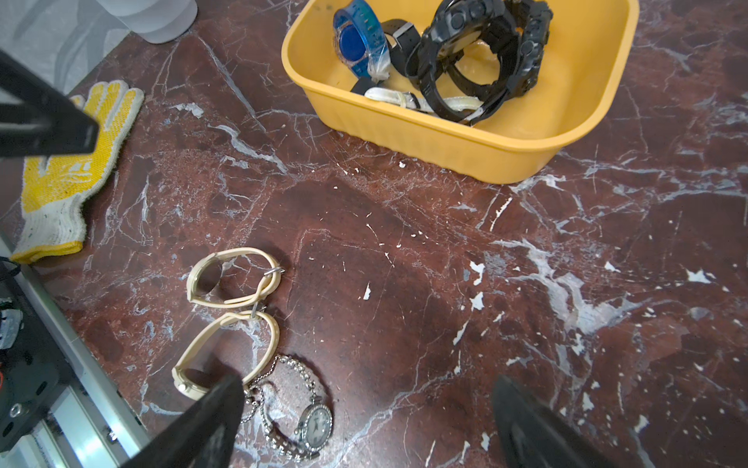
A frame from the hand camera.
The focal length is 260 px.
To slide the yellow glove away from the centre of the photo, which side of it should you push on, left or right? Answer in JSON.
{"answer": "right"}
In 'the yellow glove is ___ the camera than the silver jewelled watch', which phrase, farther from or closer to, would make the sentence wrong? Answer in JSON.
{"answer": "closer to"}
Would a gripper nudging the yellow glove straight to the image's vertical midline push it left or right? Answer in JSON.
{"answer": "right"}
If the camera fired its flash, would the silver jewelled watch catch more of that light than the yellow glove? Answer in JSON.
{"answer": "yes"}
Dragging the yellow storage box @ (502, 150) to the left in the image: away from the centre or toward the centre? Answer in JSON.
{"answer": "toward the centre"}
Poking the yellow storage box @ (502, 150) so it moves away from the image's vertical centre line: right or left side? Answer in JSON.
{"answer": "left"}
